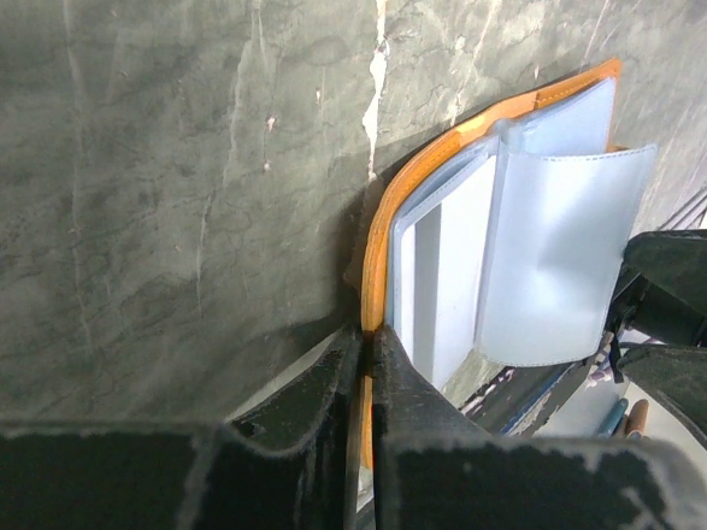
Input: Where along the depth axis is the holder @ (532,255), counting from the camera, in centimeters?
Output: 17.4 cm
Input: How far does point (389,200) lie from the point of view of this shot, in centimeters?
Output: 13.7 cm
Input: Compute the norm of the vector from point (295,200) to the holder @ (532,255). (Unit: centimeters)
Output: 9.1 cm
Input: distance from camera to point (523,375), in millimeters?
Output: 324 mm
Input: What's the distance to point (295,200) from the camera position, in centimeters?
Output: 12.4 cm
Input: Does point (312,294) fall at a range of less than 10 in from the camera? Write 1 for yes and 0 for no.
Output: 1
